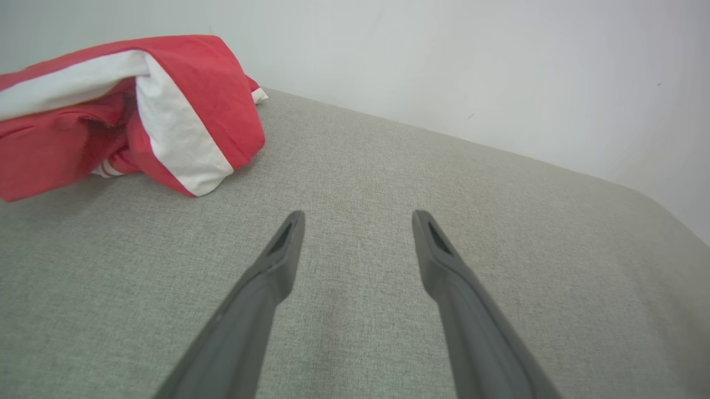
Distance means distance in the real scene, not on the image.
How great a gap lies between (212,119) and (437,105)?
508 mm

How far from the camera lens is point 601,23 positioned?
0.483 m

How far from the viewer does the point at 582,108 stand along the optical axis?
582mm

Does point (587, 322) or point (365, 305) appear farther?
point (587, 322)

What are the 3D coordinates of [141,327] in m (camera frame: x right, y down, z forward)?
(-0.120, 0.078, 0.149)

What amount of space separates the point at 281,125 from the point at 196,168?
0.472ft

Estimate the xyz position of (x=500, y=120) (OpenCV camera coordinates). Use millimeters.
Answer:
(334, -159, 606)

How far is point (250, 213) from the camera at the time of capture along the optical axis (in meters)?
0.215

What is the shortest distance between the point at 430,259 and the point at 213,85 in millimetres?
193

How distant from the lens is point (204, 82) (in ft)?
0.607

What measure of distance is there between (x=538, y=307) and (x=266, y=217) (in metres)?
0.234

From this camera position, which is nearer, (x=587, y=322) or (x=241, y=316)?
(x=241, y=316)

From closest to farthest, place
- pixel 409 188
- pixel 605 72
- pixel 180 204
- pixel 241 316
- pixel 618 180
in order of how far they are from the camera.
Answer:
pixel 241 316 → pixel 180 204 → pixel 409 188 → pixel 605 72 → pixel 618 180

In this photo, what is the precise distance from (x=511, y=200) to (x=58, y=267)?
0.406m

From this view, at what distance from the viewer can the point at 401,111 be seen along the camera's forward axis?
0.595 metres

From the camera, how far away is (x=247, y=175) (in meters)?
0.243

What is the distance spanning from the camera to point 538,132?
0.620m

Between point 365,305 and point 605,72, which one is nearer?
point 365,305

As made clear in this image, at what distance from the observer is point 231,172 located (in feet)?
0.717

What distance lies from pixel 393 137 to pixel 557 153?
52.5 centimetres

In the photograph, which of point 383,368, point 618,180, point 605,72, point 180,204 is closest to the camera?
point 383,368

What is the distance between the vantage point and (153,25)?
0.502 meters

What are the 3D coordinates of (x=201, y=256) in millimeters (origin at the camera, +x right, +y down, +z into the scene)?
(-103, 45, 183)
